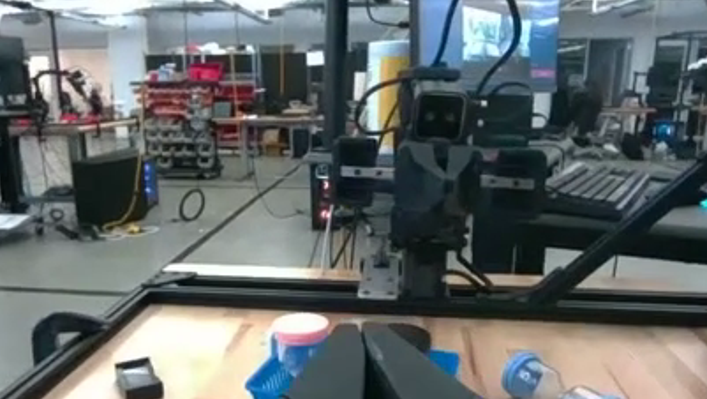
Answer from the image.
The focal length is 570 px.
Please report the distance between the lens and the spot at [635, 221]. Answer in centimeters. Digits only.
68.6
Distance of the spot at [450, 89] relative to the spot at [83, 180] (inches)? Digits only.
168.0
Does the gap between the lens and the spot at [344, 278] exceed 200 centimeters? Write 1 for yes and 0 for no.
0
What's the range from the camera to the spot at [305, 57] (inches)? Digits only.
207.0
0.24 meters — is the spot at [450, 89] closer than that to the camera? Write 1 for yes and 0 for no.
0
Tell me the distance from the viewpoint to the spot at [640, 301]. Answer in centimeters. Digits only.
73.1
